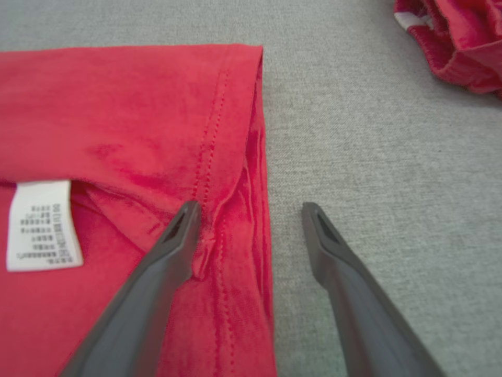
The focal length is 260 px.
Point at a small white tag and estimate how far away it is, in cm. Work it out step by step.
Location: (43, 242)
Edge pixels: (38, 181), (45, 269)
Span in pixels = √((45 − 38)² + (269 − 181)²) = 88 px
True span ≈ 3.2 cm
Depth = focal length × true span ÷ span in pixels = 260 × 3.2 ÷ 88 = 9.5 cm
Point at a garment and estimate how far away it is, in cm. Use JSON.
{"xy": [133, 121], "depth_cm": 11.5}
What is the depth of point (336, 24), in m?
0.178
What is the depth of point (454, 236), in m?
0.101
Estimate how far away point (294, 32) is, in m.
0.171
